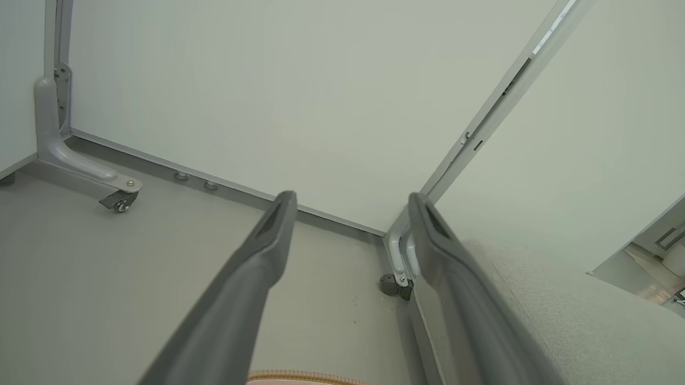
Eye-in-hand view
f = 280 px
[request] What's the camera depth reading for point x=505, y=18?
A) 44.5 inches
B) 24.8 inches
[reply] B
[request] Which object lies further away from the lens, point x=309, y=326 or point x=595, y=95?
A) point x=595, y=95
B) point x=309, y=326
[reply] A
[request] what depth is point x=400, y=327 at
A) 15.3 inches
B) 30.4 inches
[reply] B
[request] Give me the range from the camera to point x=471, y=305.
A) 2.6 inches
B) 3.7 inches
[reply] A
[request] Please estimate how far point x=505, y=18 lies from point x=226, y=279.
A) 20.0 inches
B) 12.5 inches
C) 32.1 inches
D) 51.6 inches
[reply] C
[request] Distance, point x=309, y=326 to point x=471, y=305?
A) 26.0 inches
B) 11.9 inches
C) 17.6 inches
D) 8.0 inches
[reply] A
